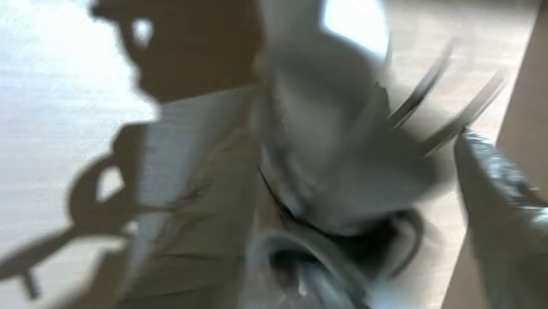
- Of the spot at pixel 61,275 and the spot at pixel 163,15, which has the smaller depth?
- The spot at pixel 163,15.
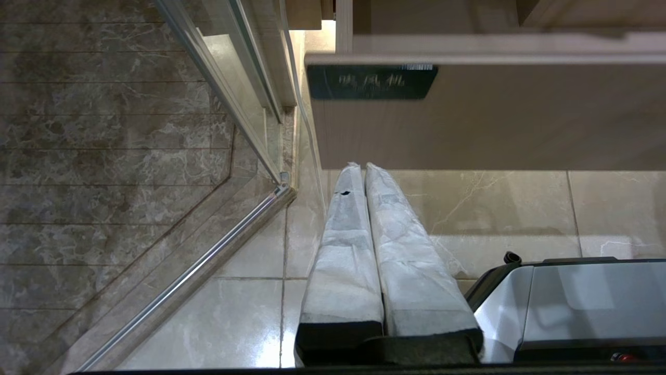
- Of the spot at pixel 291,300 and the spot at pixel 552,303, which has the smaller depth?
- The spot at pixel 552,303.
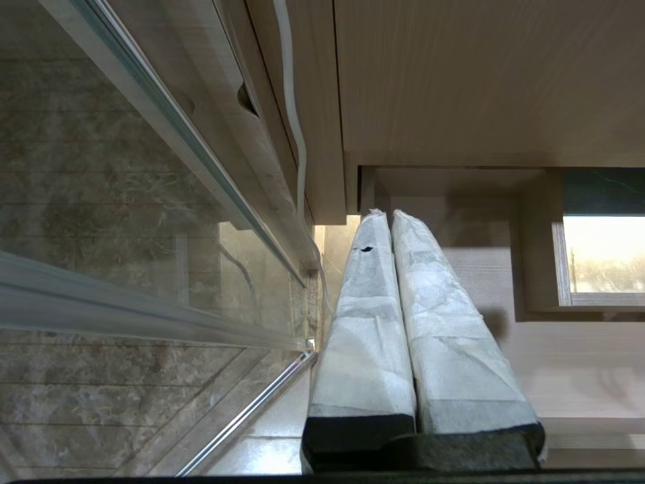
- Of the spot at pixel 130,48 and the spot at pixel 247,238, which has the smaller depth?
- The spot at pixel 130,48.
